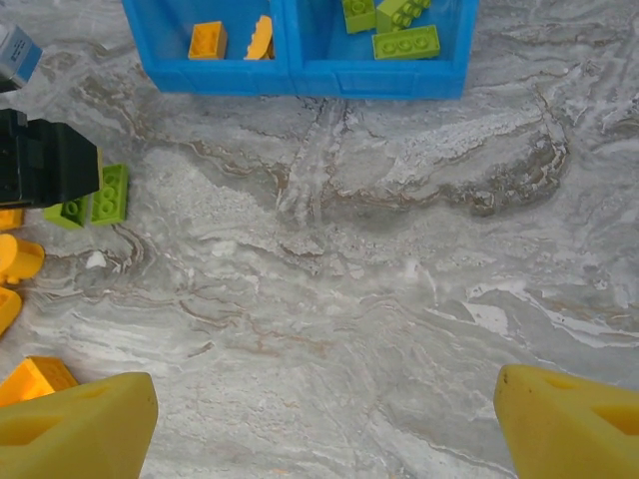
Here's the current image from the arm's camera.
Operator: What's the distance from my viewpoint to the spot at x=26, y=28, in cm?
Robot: about 53.1 centimeters
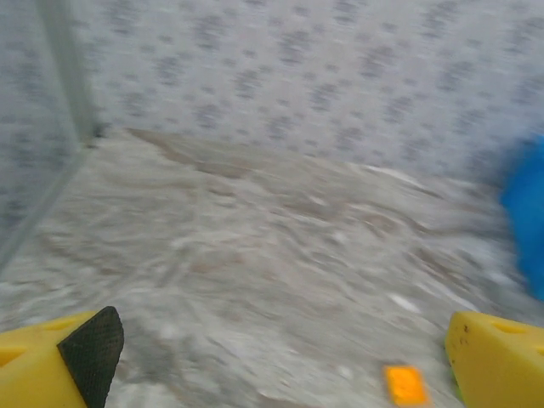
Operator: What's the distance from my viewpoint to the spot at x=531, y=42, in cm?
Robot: about 43.3 centimeters
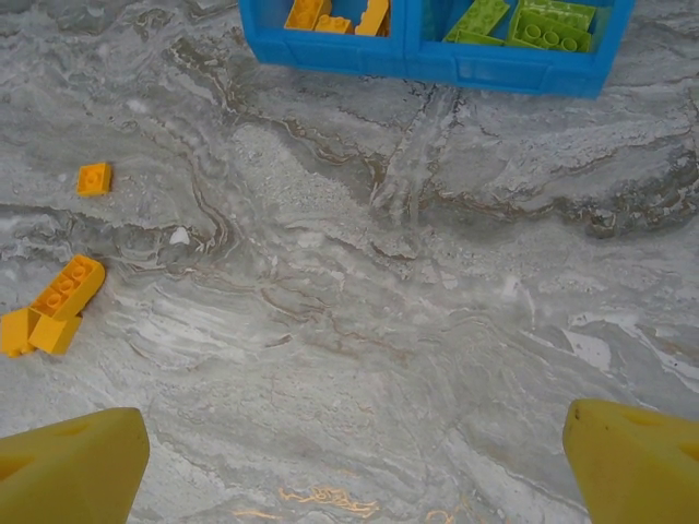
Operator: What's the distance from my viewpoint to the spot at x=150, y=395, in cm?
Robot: about 37.0 centimeters
